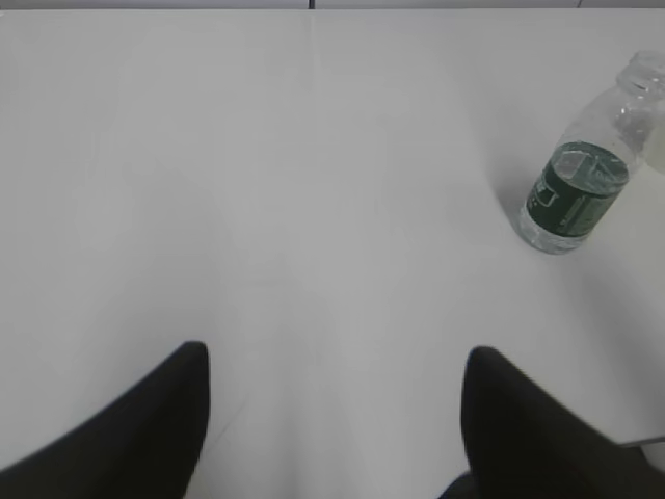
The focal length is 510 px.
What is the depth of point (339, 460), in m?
0.320
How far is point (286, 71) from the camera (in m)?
0.581
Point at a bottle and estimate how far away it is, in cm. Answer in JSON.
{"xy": [599, 153], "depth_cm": 36.5}
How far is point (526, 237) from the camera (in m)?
0.444
